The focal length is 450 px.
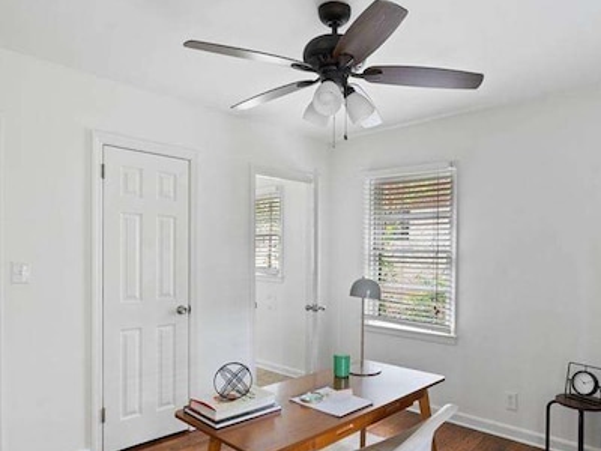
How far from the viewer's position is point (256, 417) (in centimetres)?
179

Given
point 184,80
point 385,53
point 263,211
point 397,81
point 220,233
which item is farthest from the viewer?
point 263,211

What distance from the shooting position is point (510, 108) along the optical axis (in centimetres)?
332

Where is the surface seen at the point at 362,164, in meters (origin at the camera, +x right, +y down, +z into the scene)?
(0.60, -0.56, 4.29)

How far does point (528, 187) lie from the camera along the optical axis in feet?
10.5

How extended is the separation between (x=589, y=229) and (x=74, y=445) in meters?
3.60

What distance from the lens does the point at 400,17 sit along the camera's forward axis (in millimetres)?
1507

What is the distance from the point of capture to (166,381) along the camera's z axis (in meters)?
3.34

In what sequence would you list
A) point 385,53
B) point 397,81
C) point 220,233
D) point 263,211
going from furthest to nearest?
point 263,211 → point 220,233 → point 385,53 → point 397,81

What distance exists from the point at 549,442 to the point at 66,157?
11.8 feet

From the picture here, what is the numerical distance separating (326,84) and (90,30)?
1.36 m

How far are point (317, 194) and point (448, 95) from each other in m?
1.64

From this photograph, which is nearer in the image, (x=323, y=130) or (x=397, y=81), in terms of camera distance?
(x=397, y=81)

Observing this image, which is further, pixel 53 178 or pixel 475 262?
pixel 475 262

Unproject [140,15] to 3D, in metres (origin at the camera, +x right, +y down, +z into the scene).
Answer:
(-0.75, -0.98, 2.30)

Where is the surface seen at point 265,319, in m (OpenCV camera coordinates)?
(-0.38, 1.07, 5.13)

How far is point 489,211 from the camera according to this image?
134 inches

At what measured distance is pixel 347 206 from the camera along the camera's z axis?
4.39 m

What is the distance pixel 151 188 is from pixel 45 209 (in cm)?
67

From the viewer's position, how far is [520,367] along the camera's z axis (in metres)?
3.14

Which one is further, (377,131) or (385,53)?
(377,131)

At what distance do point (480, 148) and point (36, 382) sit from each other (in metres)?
3.40

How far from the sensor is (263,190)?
5.17 metres
